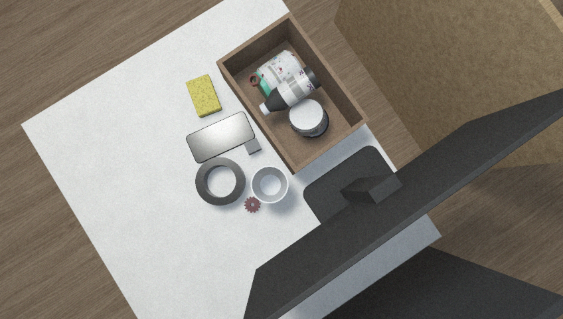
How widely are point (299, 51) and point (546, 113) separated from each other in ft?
1.82

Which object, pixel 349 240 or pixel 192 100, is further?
pixel 192 100

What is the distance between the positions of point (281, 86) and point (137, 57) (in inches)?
15.56

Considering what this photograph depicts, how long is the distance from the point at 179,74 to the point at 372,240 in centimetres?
67.1

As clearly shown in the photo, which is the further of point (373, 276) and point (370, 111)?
point (370, 111)

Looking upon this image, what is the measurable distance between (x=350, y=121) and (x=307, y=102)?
12.4 centimetres

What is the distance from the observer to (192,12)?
5.210 ft

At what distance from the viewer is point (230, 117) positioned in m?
0.88

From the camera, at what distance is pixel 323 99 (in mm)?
889

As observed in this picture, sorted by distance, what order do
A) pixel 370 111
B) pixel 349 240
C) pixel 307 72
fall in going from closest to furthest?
pixel 349 240, pixel 307 72, pixel 370 111

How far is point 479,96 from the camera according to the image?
1.00m

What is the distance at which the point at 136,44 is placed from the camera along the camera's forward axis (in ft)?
5.16

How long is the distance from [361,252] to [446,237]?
1284 mm

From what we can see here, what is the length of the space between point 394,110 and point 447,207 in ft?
1.58

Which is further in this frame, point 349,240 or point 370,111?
point 370,111

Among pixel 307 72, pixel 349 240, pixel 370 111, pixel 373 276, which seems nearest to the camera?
pixel 349 240

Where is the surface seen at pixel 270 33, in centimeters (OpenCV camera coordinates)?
(-2.5, -28.5, 79.9)

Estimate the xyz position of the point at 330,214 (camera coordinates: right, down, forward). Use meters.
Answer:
(0.120, 0.133, 0.858)

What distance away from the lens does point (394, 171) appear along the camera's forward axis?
2.884 ft

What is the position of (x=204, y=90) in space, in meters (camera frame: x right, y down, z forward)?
(-0.188, -0.170, 0.863)

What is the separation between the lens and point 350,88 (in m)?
1.57

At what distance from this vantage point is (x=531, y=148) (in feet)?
3.08

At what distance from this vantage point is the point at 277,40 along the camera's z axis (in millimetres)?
863
